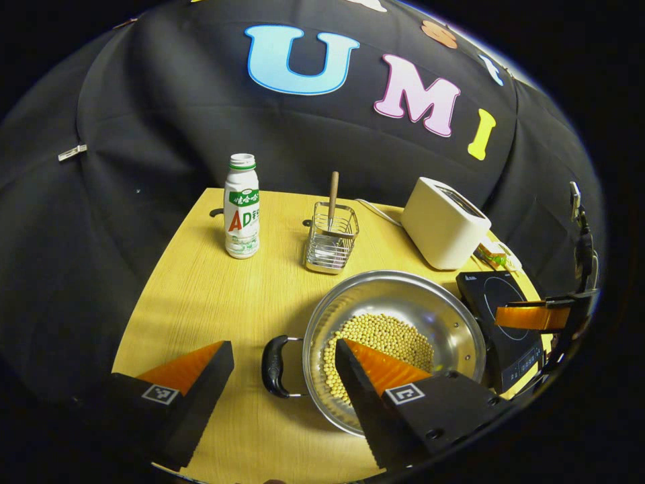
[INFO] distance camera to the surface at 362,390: 0.083 m
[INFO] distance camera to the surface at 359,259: 0.447 m
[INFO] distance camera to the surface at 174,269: 0.294 m
